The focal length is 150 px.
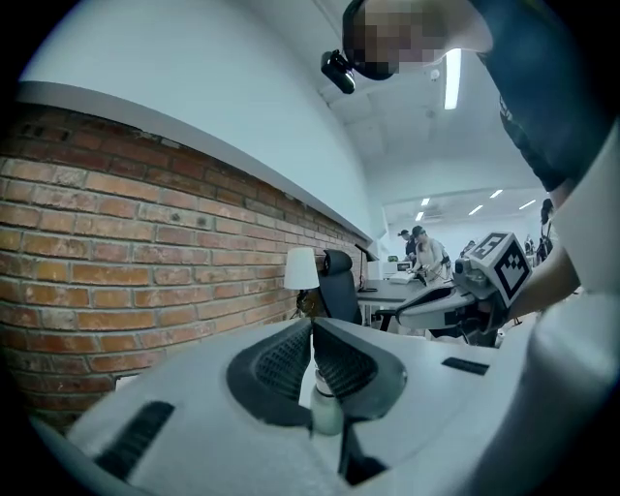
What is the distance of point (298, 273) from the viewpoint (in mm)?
607

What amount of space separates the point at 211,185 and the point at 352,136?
246.7 cm

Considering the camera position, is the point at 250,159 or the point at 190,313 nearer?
the point at 190,313

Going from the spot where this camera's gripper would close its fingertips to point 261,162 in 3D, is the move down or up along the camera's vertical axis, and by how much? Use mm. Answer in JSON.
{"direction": "up", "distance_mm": 380}

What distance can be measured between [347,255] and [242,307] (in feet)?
2.80

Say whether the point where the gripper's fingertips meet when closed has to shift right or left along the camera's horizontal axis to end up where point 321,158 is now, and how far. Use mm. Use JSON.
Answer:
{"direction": "right", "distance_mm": 62}

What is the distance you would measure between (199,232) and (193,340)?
0.35m

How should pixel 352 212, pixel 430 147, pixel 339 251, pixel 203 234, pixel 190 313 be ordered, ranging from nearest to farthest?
pixel 190 313 → pixel 203 234 → pixel 339 251 → pixel 352 212 → pixel 430 147

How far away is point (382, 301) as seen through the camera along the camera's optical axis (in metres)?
1.13

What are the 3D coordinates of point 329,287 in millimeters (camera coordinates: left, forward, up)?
(-122, 922, -237)

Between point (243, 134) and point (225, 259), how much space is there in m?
0.45

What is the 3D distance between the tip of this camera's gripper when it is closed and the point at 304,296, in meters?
0.56

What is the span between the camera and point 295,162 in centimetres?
65.6

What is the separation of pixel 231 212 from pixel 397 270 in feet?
10.64

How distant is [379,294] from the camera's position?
125.6 centimetres

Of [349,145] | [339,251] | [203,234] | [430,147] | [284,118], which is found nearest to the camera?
[203,234]

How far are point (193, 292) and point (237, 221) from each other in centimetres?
30.6

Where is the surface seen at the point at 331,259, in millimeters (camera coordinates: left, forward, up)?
(-136, 942, -56)

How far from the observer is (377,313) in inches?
43.94

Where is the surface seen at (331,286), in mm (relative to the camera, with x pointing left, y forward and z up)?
(-138, 944, -236)

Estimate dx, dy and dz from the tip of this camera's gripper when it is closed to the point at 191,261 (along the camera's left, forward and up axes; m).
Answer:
(0.385, 0.275, 0.020)

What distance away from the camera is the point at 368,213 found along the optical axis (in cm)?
223.5

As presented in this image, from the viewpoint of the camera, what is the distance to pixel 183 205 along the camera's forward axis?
0.37 m

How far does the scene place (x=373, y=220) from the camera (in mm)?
2551

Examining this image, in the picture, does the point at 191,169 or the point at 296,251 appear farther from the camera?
the point at 296,251

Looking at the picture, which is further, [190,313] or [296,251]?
[296,251]

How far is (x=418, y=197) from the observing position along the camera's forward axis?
2.14 meters
